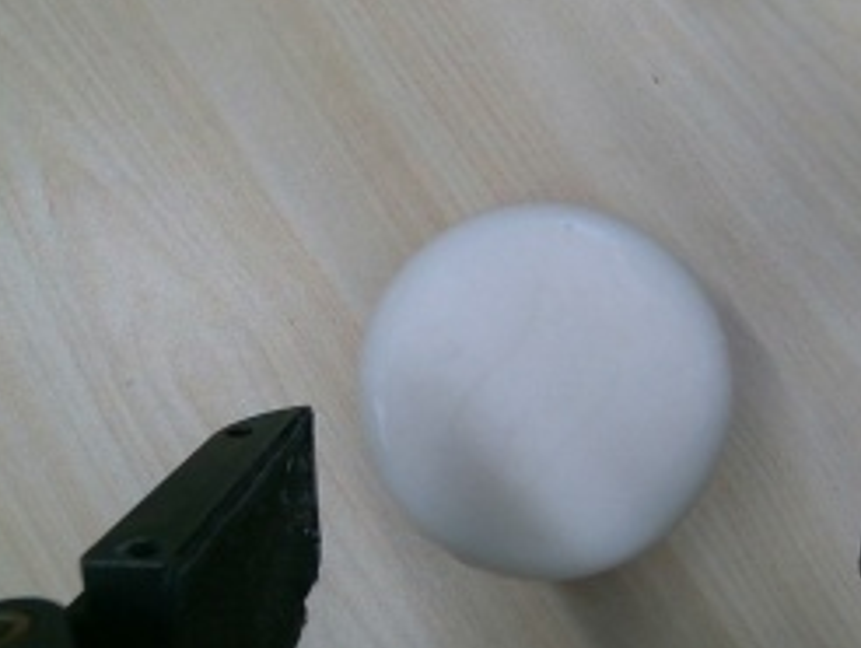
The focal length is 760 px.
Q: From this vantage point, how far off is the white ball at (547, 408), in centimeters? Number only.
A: 12.5
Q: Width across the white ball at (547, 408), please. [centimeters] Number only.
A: 6.2
